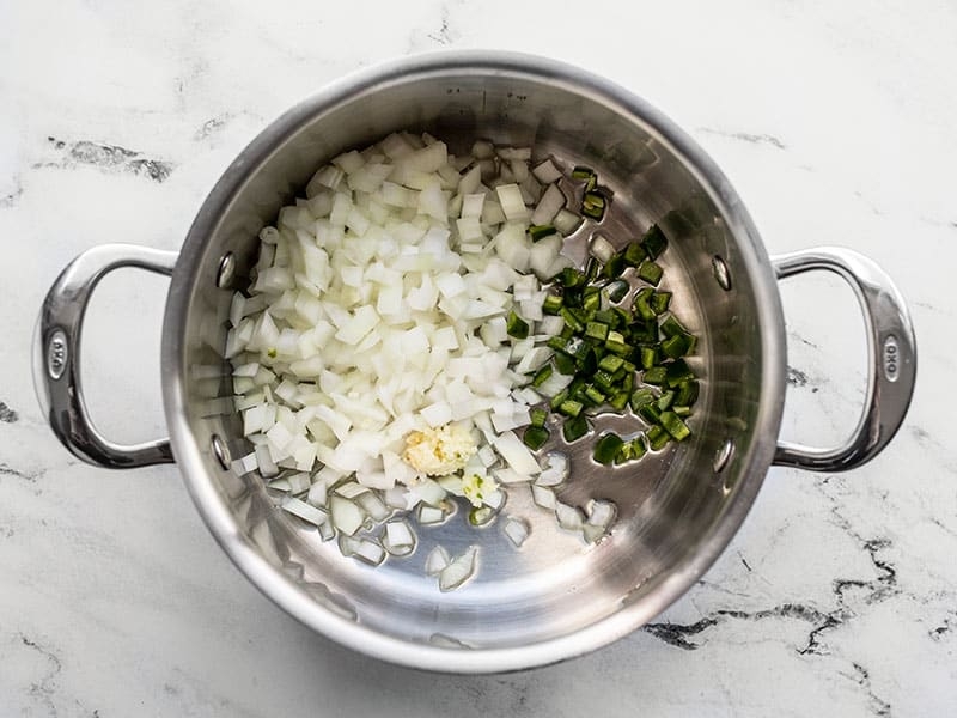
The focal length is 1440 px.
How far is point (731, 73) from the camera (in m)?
0.650
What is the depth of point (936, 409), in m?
0.650
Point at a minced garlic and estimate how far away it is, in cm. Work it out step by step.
Position in the image: (439, 450)
Endpoints: (402, 455), (475, 445)
Size in pixels = √((475 − 402)² + (455 − 445)²) = 74 px
Actual size ≈ 3.2 cm
Distance from the camera = focal length × actual size / size in pixels = 1440 × 3.2 / 74 = 62.3 cm
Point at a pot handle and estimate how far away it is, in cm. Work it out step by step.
Position in the image: (67, 354)
Endpoints: (84, 460), (91, 249)
Size in pixels = √((91 − 84)² + (460 − 249)²) = 211 px
Actual size ≈ 8.2 cm
Distance from the camera = focal length × actual size / size in pixels = 1440 × 8.2 / 211 = 56.0 cm
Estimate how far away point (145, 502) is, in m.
0.644
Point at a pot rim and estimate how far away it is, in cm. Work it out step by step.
Position in the image: (664, 582)
Endpoints: (257, 586), (698, 146)
Size in pixels = √((698 − 257)² + (586 − 146)²) = 623 px
Actual size ≈ 24.7 cm
Distance from the camera = focal length × actual size / size in pixels = 1440 × 24.7 / 623 = 57.1 cm
